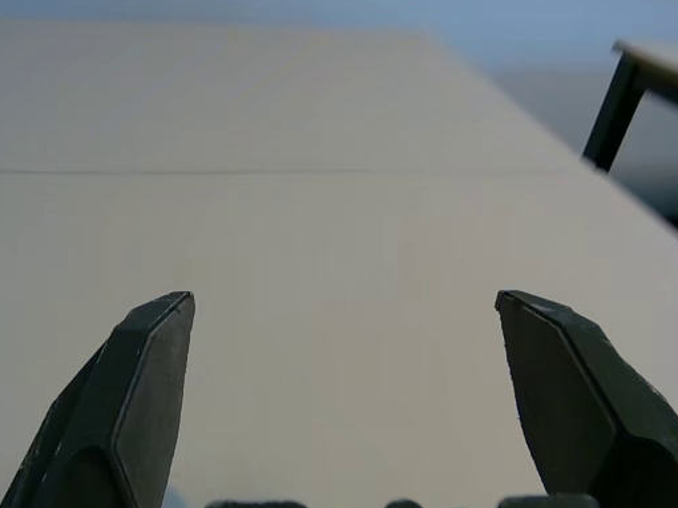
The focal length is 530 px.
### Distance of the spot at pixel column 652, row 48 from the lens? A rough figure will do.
approx. 117 cm

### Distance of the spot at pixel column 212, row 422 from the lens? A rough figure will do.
approx. 24 cm

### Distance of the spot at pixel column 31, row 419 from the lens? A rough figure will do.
approx. 23 cm

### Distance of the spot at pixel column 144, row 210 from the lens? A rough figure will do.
approx. 40 cm

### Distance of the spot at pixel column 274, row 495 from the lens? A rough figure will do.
approx. 22 cm

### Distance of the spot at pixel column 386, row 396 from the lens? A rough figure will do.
approx. 27 cm

